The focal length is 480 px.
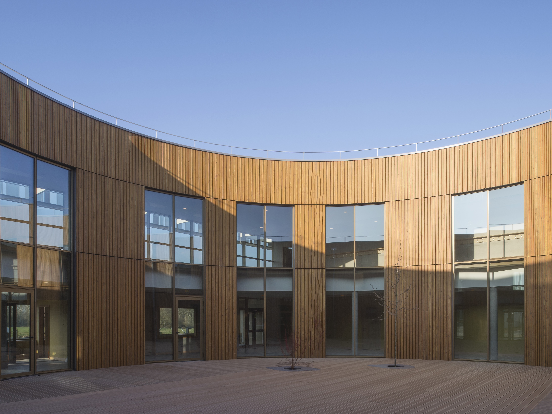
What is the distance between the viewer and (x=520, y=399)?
26.3 ft

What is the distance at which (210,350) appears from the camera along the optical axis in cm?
1467

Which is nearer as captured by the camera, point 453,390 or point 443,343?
point 453,390

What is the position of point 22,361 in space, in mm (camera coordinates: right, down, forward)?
(-5499, 3344, 10191)

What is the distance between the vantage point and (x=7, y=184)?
405 inches

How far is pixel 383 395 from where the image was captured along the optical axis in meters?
8.45

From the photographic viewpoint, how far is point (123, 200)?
1322 centimetres

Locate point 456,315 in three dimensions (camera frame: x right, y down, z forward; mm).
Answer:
(5442, 3260, 14453)

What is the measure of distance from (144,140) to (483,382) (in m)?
10.7

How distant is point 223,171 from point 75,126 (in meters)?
5.05

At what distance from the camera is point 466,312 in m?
14.3

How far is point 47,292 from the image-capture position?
11.0 metres

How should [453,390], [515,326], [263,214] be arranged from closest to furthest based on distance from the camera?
[453,390], [515,326], [263,214]

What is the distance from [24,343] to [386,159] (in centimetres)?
1184

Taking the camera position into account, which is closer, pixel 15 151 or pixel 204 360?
pixel 15 151

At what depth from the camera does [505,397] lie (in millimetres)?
8235

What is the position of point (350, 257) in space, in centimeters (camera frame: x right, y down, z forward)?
(253, 171, 1612)

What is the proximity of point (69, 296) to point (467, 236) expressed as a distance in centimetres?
1140

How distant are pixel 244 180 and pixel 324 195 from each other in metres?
2.82

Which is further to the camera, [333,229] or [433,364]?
[333,229]

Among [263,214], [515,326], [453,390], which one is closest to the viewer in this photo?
[453,390]

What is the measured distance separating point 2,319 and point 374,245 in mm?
11020

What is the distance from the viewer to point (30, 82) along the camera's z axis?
10968mm
